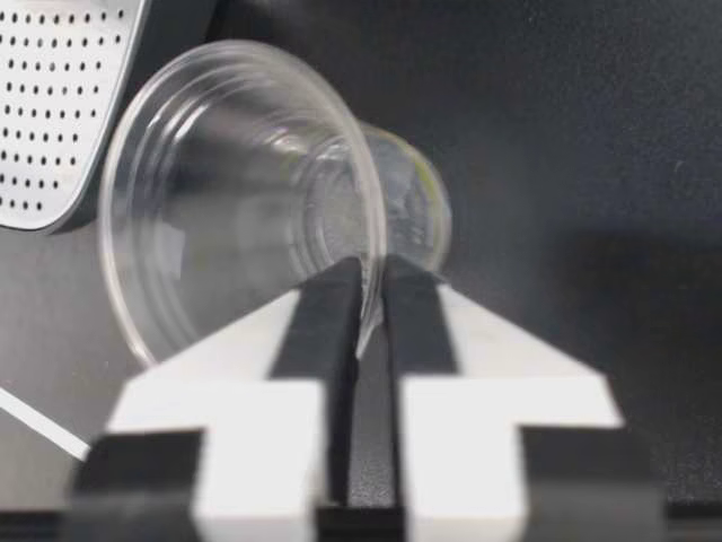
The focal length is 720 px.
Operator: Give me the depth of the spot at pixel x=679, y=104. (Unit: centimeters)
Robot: approximately 18 centimeters
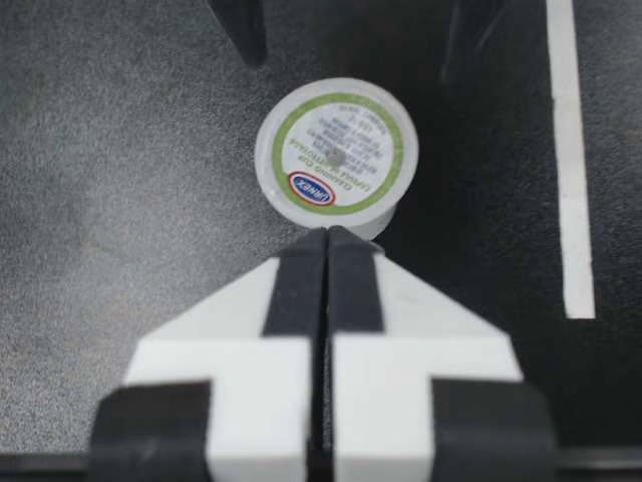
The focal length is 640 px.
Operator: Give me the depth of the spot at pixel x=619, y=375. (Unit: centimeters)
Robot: approximately 20 centimeters
